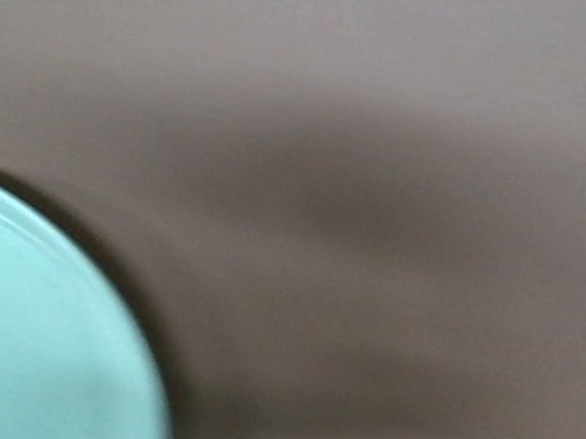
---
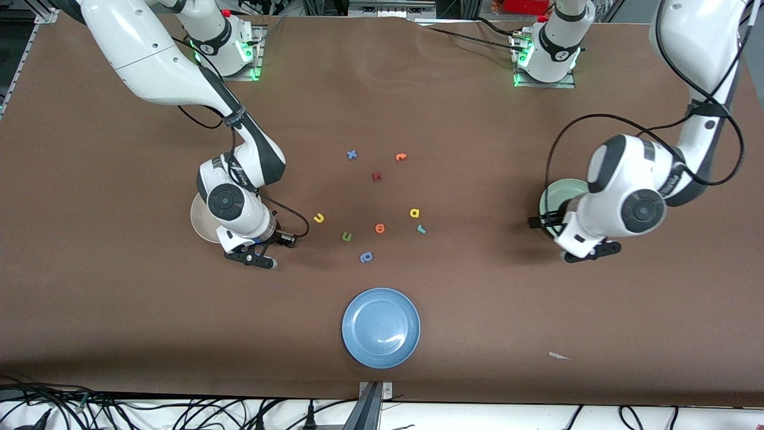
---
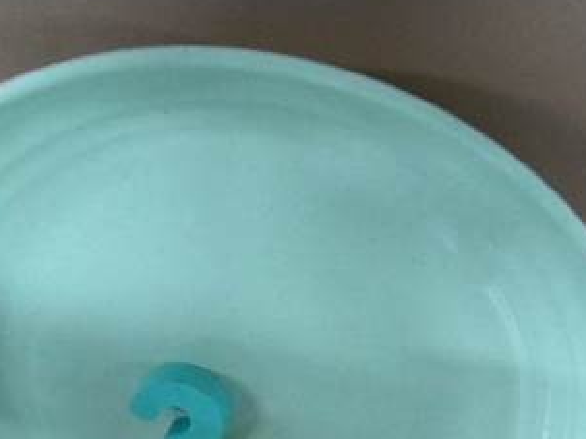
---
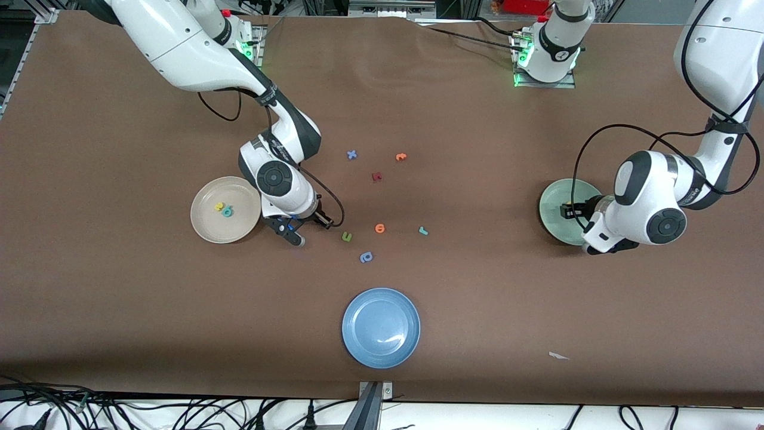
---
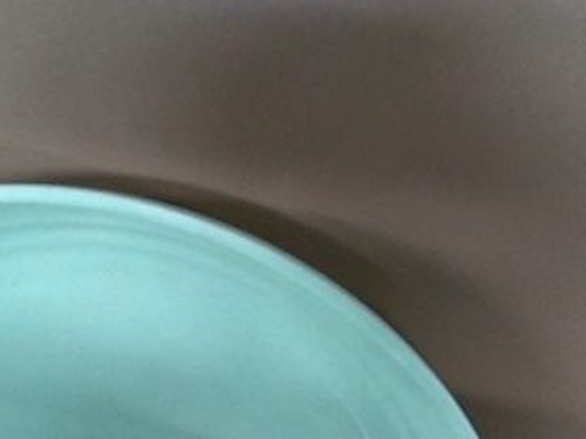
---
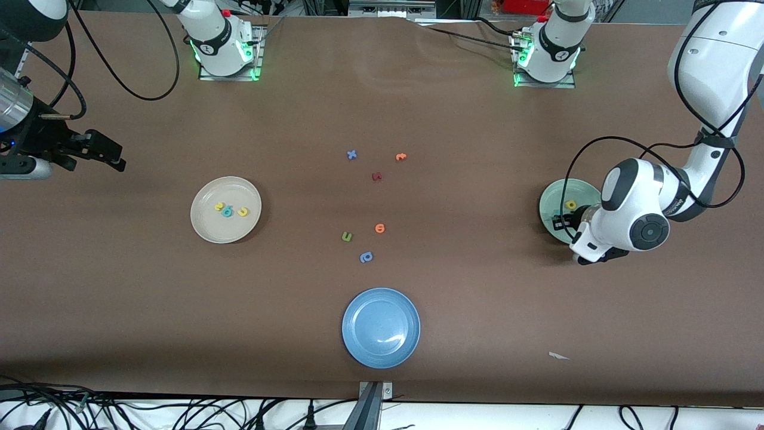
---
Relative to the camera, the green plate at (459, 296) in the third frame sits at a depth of 168 mm.
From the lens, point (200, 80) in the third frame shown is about 144 mm away.
